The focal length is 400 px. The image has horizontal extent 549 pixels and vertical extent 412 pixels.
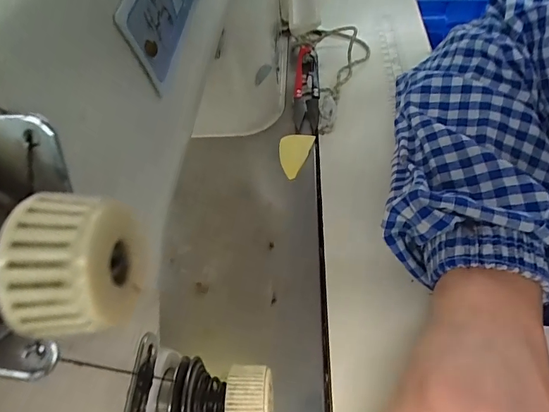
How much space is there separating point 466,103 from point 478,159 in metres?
0.046

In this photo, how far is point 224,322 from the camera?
0.879 ft

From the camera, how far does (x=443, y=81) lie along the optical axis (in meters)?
0.264

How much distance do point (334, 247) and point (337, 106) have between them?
0.127 m

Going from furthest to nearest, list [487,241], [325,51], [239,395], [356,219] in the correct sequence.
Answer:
[325,51] → [356,219] → [487,241] → [239,395]

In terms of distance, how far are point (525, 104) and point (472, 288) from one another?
129mm

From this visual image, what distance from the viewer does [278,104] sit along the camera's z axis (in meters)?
0.365

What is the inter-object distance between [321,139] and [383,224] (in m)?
0.122

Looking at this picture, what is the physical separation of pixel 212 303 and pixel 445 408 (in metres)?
0.159

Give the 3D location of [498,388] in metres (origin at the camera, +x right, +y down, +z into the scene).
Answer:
(0.091, 0.074, 0.158)

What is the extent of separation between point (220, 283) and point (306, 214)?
0.081m

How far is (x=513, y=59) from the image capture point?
25.0 cm

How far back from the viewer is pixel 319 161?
32.8 cm

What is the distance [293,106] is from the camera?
0.365 m

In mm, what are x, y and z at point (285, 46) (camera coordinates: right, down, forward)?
(11, -163, 409)

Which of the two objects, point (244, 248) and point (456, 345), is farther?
point (244, 248)

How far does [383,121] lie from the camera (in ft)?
1.166

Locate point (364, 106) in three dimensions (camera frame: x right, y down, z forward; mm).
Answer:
(83, -91, 366)

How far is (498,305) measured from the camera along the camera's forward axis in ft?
0.626

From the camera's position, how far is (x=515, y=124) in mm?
242

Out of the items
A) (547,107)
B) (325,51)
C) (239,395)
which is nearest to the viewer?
(239,395)

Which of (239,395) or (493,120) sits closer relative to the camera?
(239,395)

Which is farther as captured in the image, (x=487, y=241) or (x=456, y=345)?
(x=487, y=241)
